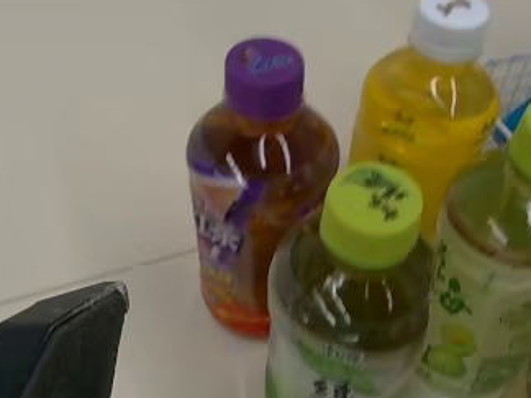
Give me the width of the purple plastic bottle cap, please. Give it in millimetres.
28 mm wide.
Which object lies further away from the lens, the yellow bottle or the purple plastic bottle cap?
It would be the yellow bottle.
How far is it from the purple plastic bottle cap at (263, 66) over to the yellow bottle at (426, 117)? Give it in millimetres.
~82 mm
